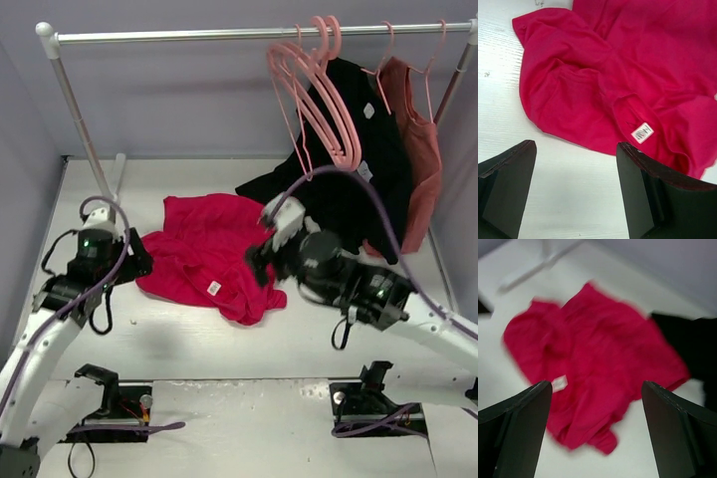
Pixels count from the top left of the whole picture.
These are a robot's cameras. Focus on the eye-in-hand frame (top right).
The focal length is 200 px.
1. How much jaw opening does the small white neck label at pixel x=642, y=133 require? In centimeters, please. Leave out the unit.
3.3
